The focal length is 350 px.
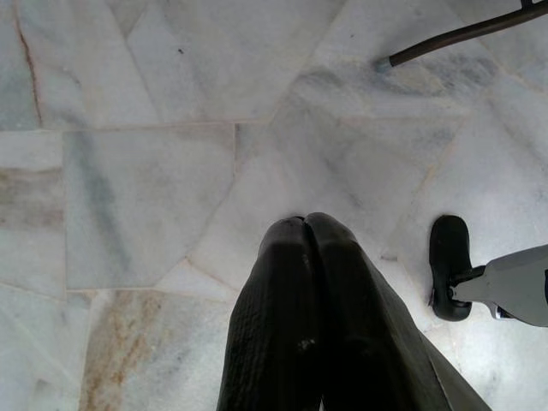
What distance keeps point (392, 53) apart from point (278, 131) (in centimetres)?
27.0

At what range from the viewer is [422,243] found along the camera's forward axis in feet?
2.198

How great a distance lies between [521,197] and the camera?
67.1cm

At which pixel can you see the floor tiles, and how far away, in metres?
(155,170), 0.693 metres

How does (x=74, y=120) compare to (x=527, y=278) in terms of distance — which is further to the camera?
(x=74, y=120)

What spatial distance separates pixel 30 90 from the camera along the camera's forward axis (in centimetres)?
70.6

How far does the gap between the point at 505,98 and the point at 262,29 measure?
49.3 centimetres

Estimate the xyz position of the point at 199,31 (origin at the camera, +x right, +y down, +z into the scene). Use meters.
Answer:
(-0.156, -0.350, 0.699)

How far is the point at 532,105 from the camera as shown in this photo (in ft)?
2.223

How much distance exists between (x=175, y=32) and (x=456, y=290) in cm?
72.4

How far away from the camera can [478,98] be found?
678 mm

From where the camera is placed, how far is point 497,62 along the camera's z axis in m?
0.681

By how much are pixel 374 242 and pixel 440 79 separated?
0.344m

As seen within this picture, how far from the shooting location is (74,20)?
2.326 ft

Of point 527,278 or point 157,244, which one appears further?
point 157,244

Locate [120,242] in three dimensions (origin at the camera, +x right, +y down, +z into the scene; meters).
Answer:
(-0.310, 0.072, 0.692)

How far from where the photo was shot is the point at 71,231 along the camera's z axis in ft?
2.283
